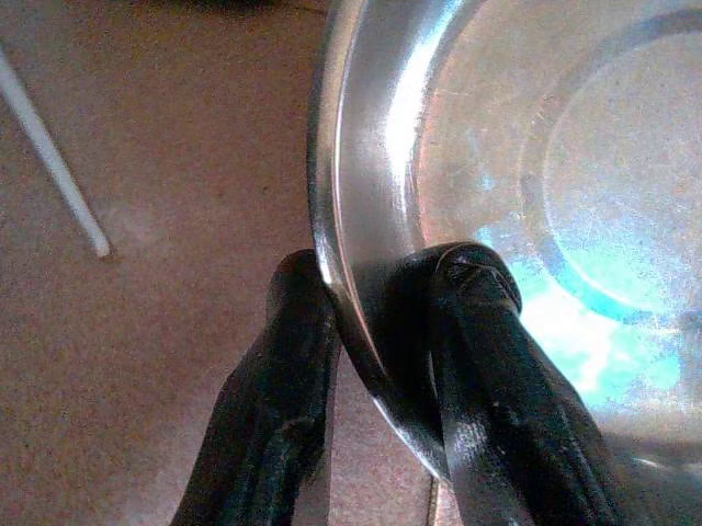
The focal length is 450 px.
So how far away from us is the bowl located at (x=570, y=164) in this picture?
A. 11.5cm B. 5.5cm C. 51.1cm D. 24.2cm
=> A
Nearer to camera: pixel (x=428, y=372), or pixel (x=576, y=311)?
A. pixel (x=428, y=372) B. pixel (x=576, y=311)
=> A
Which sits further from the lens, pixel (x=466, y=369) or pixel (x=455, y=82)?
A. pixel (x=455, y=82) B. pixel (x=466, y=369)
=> A
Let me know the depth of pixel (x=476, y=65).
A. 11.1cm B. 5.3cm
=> A
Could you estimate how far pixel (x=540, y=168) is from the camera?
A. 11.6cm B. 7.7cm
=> A
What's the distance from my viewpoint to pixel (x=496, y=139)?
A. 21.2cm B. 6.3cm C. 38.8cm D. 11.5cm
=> D
